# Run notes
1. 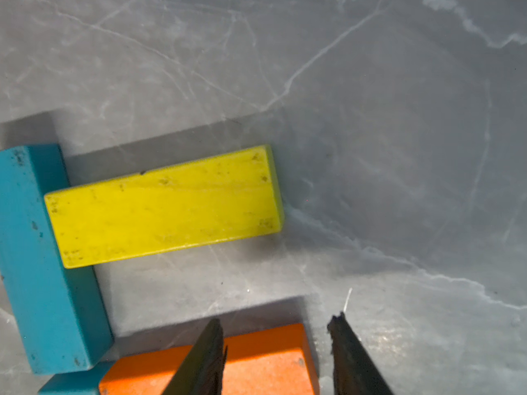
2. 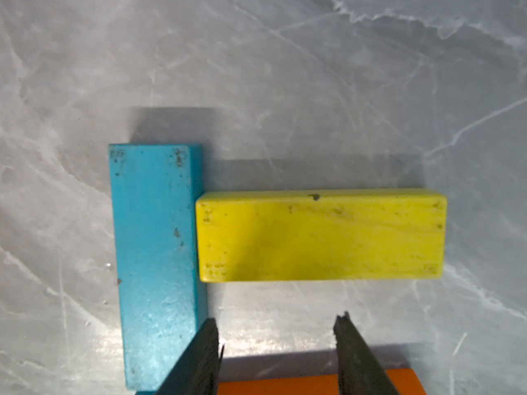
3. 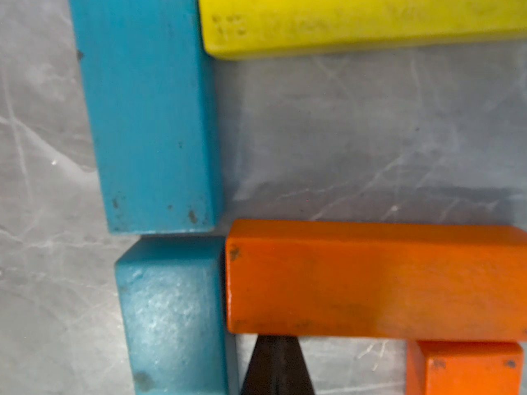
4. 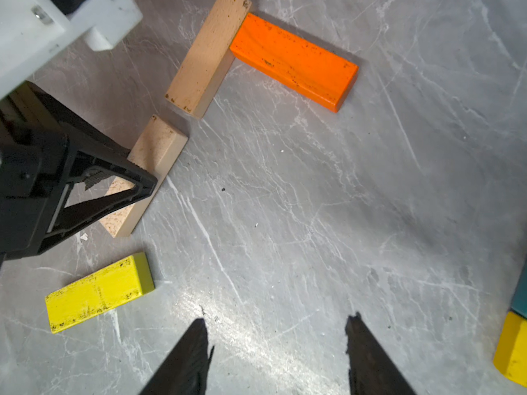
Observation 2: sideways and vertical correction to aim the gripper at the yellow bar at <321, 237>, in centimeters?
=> 1.5 right / 2.5 up
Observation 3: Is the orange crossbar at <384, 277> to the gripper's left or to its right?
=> right
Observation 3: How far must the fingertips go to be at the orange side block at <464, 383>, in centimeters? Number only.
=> 5.8
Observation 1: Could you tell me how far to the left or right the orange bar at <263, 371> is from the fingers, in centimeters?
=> 0.6 left
